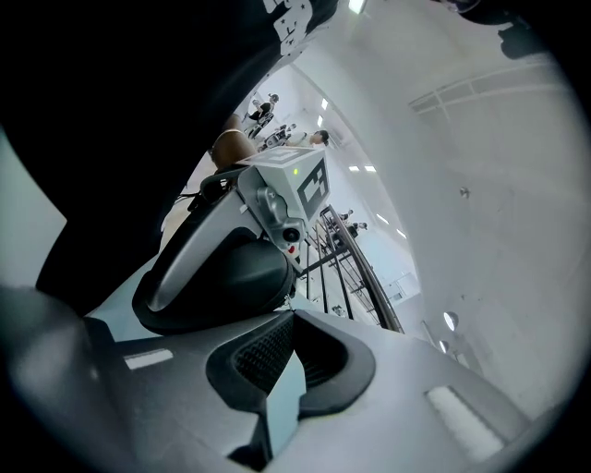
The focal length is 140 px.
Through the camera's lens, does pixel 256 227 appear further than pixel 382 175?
No

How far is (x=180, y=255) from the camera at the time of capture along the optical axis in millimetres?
85

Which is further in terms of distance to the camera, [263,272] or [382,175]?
[382,175]

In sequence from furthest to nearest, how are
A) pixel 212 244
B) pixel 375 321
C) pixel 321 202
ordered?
pixel 375 321 > pixel 321 202 > pixel 212 244

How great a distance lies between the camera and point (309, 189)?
14.1cm

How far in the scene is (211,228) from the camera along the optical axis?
10.2 cm

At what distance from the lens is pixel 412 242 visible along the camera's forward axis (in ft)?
10.024

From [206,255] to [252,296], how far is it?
0.050 metres

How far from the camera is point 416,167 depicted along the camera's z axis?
6.740ft

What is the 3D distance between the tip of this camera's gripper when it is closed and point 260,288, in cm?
2.6

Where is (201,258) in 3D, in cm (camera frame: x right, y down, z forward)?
(-7.4, 1.3, 9.8)

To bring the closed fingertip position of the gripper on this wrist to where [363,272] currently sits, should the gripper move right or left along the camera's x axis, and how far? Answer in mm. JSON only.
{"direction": "right", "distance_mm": 524}

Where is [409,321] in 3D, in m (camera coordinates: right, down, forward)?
(4.923, 3.492, 4.516)

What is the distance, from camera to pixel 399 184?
2403 millimetres

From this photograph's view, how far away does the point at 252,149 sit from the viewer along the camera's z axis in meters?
0.177

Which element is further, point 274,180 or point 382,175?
point 382,175

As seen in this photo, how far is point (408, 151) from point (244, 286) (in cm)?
336.3

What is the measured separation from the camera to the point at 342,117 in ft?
6.652

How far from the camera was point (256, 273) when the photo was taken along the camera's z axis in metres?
0.109

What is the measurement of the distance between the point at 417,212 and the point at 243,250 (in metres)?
3.779

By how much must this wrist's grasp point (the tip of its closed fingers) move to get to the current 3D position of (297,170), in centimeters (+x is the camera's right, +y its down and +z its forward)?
(0.9, -11.9, 1.6)

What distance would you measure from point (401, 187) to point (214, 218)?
136.11 inches

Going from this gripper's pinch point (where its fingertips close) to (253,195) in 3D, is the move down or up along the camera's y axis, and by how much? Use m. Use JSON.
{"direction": "up", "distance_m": 0.096}

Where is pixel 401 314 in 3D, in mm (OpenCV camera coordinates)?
(4339, 3016, 4528)

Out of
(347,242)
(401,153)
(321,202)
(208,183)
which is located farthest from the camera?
(401,153)

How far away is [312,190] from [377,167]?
3137mm

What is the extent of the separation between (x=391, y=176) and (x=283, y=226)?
3.268 meters
